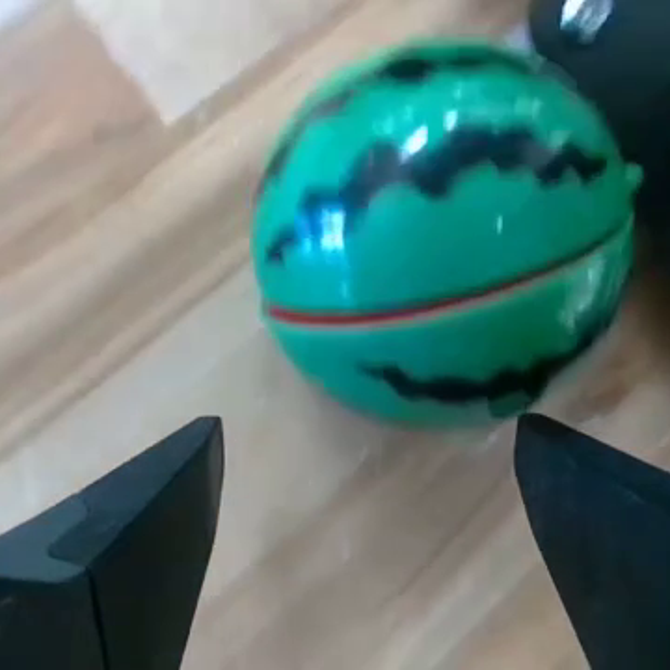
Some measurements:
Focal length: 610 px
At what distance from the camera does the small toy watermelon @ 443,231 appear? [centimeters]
8.7
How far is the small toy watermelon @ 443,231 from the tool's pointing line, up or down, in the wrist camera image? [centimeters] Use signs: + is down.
-3.9
